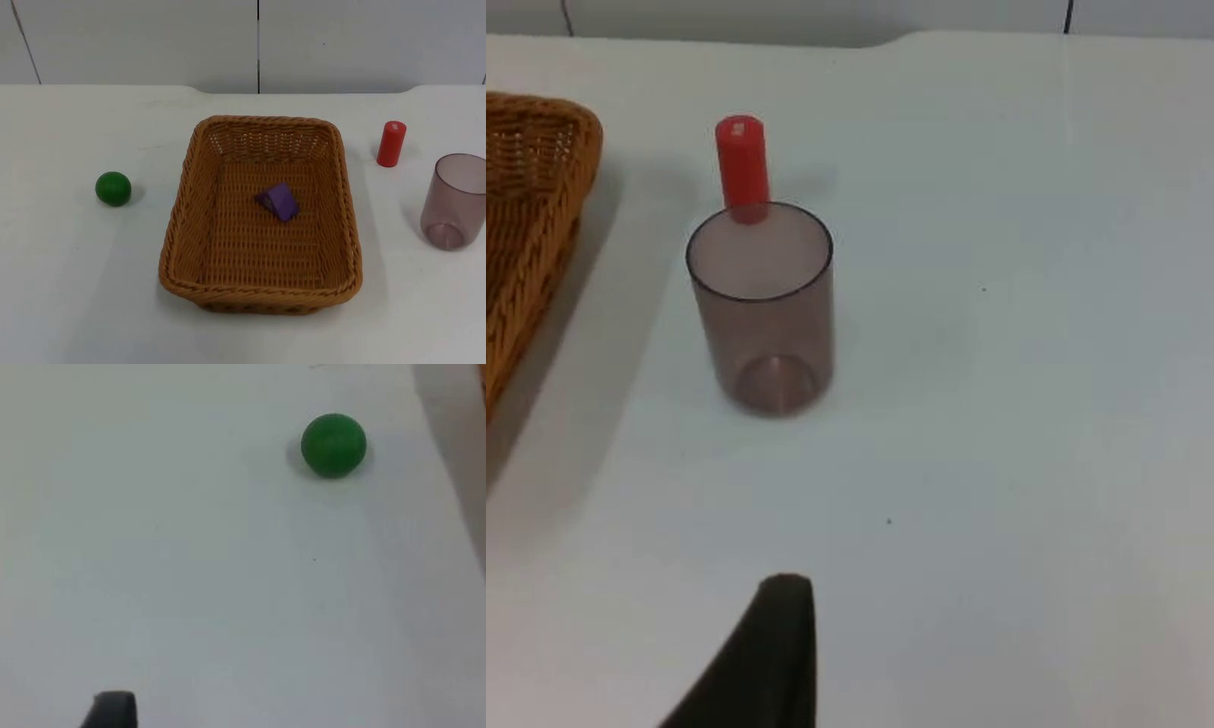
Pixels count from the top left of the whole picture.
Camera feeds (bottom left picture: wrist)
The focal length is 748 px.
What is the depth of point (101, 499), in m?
0.531
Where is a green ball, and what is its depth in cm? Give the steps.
Position in the image: (334, 447)
Edge pixels: (310, 468), (356, 421)
Span in pixels = √((356 − 310)² + (468 − 421)²) = 66 px
True span ≈ 4.4 cm
Depth = focal length × true span / span in pixels = 748 × 4.4 / 66 = 49.9 cm
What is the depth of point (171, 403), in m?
0.593
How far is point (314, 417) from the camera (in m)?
0.573
